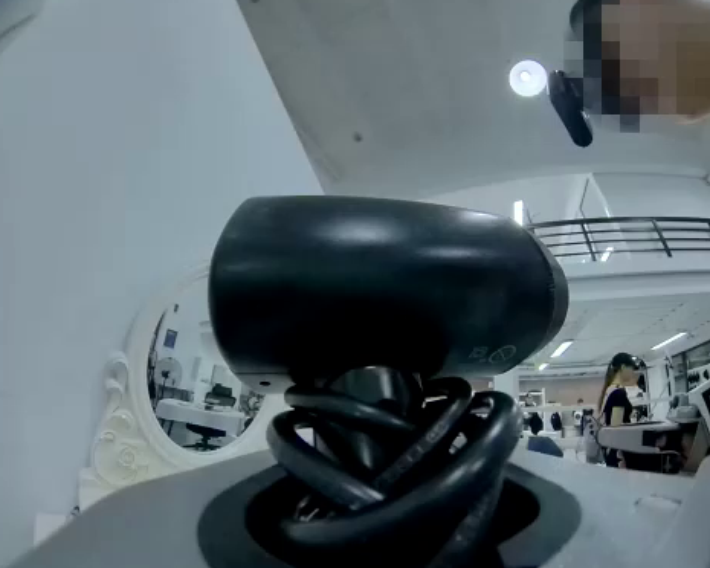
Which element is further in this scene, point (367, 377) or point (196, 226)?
point (196, 226)

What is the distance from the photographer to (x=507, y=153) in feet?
10.628

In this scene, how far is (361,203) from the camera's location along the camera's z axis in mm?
93

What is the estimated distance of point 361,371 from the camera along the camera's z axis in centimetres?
8.3

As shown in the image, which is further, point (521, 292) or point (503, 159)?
point (503, 159)

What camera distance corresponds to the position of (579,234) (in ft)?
7.989

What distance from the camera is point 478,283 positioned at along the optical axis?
0.080m

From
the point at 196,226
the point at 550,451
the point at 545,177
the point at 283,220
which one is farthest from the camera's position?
the point at 545,177

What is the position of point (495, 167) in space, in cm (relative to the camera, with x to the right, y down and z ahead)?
(236.0, -216.3, 350.4)

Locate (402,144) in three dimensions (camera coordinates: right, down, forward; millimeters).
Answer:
(779, -2579, 3968)

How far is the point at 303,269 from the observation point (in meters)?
0.079

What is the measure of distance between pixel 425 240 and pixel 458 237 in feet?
0.048

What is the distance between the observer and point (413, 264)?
0.264ft

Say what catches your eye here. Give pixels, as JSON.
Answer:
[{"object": "black cord", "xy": [402, 455]}]

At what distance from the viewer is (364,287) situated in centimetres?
7.9

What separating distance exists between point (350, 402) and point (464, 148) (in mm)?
4599

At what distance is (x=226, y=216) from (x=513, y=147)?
432.9 cm
